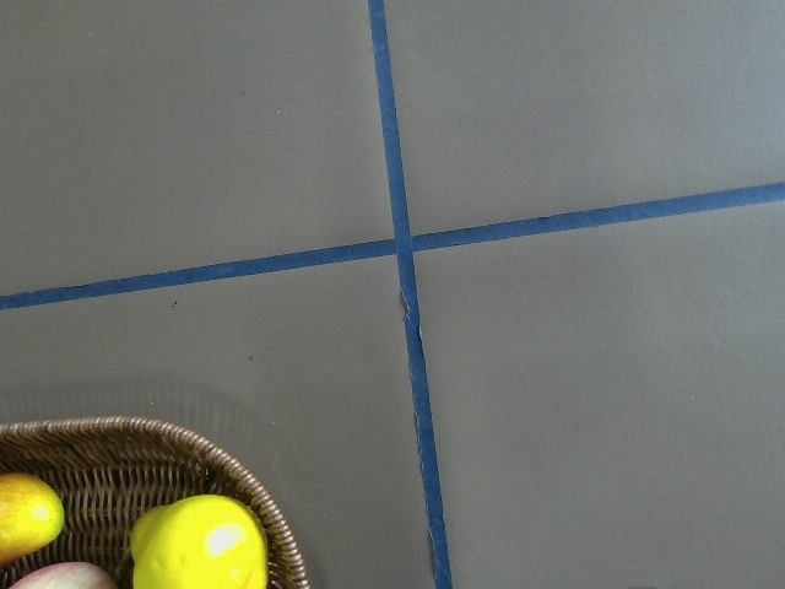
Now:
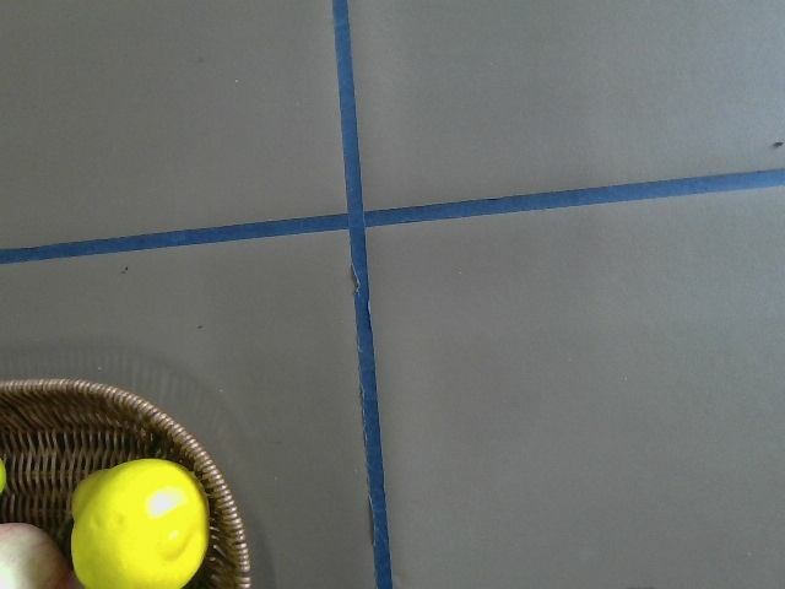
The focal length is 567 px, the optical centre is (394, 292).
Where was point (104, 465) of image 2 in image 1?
[160, 502]
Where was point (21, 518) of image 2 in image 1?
[79, 556]
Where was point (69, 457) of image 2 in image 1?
[125, 493]
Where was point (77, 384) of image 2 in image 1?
[134, 421]
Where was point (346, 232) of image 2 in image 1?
[394, 258]
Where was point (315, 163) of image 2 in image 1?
[360, 190]
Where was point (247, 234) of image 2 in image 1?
[294, 264]
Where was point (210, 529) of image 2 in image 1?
[268, 565]
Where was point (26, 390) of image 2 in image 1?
[83, 429]
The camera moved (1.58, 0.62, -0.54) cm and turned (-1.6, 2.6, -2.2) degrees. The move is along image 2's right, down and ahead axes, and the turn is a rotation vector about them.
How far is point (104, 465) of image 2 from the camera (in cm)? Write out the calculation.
Match in image 1: (160, 502)
Lens distortion: small
Without the rotation = (160, 502) rotated by (1.6, -2.6, 2.2) degrees = (124, 479)
Shift in x = 124 - 104 = 20 px
Pixels from centre = 124 - 394 = -270 px
Depth = (focal length × move right - pixels from centre × move ahead) / shift = (567 × 1.58 - (-270) × (-0.54)) / 20 = (895.86 - 145.8) / 20 = 750.06 / 20 = 37.5 cm
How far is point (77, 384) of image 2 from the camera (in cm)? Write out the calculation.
Match in image 1: (134, 421)
Lens distortion: small
Without the rotation = (134, 421) rotated by (1.6, -2.6, 2.2) degrees = (99, 396)
Shift in x = 99 - 77 = 22 px
Pixels from centre = 99 - 394 = -295 px
Depth = (focal length × move right - pixels from centre × move ahead) / shift = (567 × 1.58 - (-295) × (-0.54)) / 22 = (895.86 - 159.3) / 22 = 736.56 / 22 = 33.5 cm
